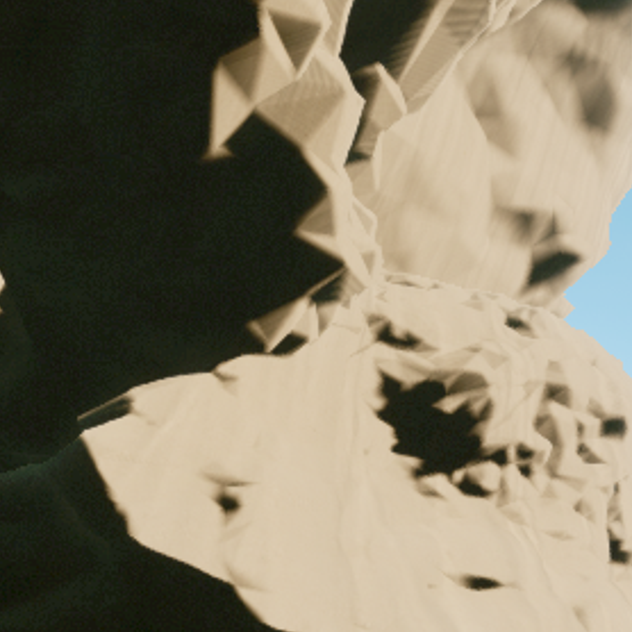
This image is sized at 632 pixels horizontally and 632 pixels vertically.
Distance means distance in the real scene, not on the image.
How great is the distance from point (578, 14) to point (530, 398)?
16.9 metres

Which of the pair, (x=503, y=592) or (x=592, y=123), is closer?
(x=503, y=592)

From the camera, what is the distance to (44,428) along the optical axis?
13985mm

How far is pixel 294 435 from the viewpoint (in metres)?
12.4

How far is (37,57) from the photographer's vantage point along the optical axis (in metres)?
11.0

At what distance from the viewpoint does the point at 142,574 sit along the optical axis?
8851 mm

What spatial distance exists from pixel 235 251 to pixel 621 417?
9.49 meters

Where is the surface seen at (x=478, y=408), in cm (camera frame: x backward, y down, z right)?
(-1471, 183, 321)

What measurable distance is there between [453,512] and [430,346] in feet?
14.6

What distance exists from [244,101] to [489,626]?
8564mm

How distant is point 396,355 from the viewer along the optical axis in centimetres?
1625

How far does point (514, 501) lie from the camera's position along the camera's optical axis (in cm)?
1418

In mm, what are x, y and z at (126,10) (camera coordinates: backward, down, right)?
(-11132, -4769, -2971)

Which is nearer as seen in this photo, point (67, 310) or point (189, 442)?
point (189, 442)

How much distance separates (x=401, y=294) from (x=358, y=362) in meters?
3.33

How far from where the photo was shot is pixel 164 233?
12.4m

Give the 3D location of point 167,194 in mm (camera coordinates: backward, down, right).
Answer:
(-12036, -2038, -2507)

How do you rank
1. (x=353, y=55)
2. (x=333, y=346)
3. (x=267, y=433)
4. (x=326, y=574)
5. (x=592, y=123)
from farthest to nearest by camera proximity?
(x=592, y=123) > (x=353, y=55) > (x=333, y=346) > (x=267, y=433) > (x=326, y=574)

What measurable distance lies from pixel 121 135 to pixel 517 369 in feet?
30.9

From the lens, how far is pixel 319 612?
807 cm

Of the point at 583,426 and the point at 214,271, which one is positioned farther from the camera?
the point at 583,426

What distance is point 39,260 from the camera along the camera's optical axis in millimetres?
12741

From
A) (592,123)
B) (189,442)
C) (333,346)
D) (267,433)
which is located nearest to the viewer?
(189,442)
